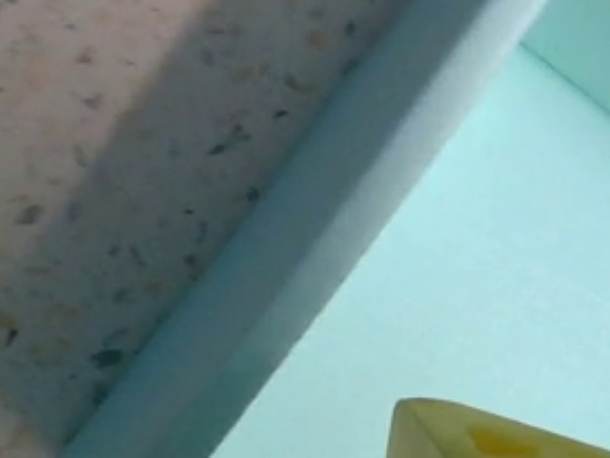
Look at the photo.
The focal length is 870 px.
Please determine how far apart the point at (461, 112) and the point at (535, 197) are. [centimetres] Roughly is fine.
5 centimetres
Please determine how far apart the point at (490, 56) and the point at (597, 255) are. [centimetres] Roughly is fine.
6 centimetres
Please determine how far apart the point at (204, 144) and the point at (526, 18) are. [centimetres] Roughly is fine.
6 centimetres
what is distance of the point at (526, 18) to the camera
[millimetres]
103 millimetres
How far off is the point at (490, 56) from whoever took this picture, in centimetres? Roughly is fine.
10 centimetres
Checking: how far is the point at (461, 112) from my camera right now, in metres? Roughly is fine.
0.10 metres
